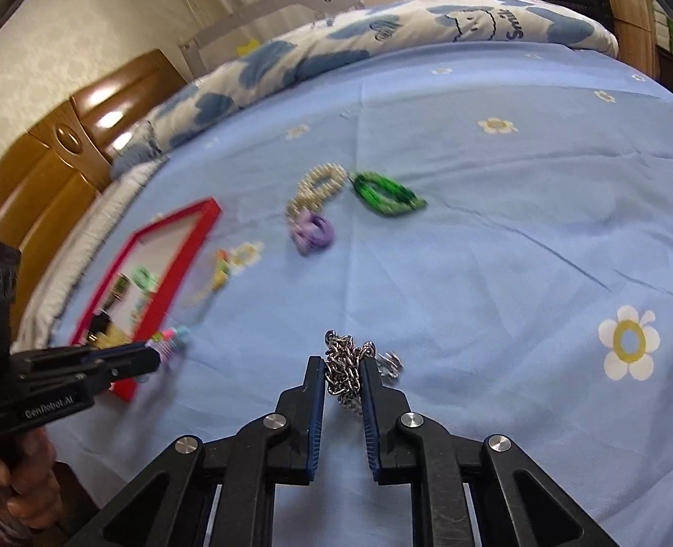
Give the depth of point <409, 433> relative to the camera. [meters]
0.07 m
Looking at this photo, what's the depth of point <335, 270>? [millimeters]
225 mm
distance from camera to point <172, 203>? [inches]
20 in
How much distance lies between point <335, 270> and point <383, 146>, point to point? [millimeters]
197 mm
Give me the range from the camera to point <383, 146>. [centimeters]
33 cm
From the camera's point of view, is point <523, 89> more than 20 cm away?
yes
